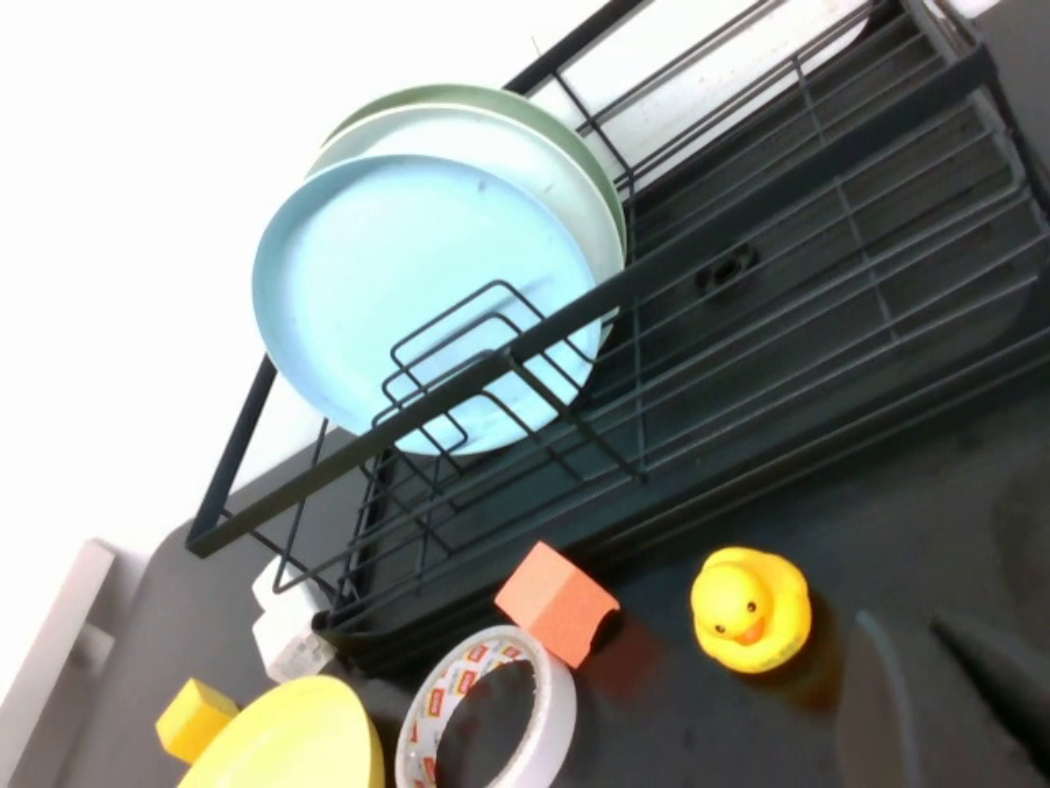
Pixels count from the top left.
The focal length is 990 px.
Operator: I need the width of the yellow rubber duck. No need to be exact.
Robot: ~2 inches
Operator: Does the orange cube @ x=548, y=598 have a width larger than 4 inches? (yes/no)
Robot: no
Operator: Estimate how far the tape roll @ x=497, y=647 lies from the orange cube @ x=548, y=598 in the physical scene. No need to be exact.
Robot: ~14 inches
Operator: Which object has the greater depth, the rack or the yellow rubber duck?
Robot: the rack
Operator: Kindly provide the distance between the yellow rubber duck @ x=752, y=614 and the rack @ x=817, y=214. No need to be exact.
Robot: ~10 inches
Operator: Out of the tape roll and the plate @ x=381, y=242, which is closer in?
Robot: the tape roll
